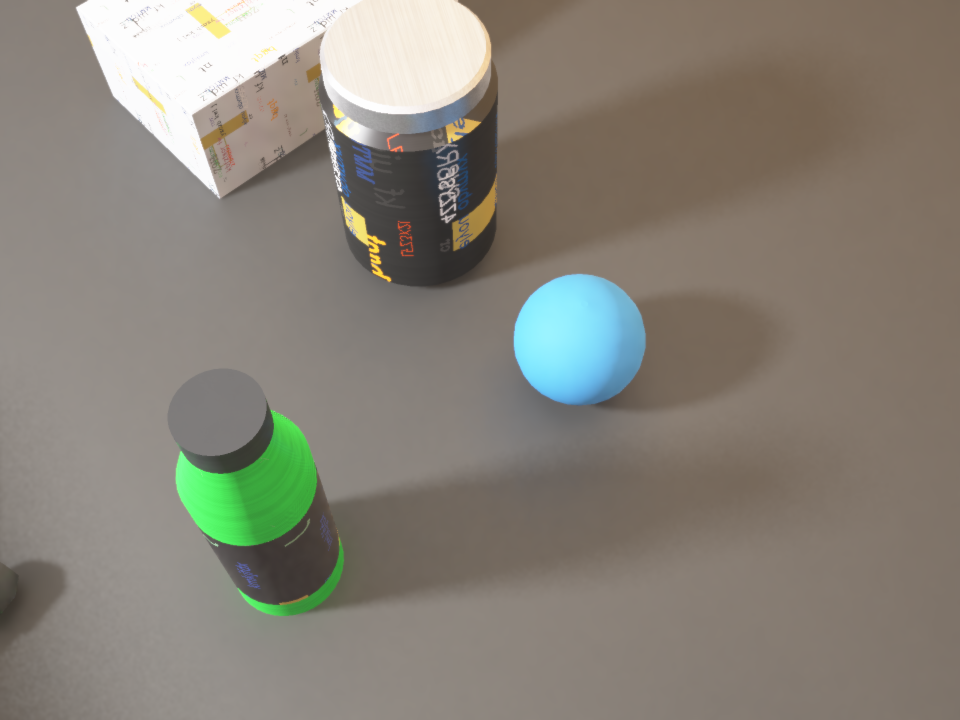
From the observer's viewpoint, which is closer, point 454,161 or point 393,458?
point 454,161

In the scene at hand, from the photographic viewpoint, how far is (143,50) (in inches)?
19.89

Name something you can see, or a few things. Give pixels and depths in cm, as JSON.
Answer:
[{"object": "bottle", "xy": [254, 493], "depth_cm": 34.1}, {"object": "ball", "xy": [579, 339], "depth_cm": 43.4}]

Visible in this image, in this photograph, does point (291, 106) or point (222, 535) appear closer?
point (222, 535)

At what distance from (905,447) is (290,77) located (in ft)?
1.09

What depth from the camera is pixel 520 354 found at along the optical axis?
453 millimetres

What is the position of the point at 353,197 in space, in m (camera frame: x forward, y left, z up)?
(0.463, 0.055, 0.070)

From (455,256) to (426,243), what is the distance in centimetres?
2.1

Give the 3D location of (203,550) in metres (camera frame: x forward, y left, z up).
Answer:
(0.445, 0.115, -0.079)

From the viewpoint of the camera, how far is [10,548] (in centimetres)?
44.6

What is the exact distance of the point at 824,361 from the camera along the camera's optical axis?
489 mm

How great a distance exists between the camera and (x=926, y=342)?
0.49 meters

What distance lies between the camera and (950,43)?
0.59m

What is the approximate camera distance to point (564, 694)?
0.41 meters

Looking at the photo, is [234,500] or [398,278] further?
[398,278]

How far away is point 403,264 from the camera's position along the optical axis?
489 millimetres

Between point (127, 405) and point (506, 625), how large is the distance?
0.645 ft

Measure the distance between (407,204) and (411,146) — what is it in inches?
1.38
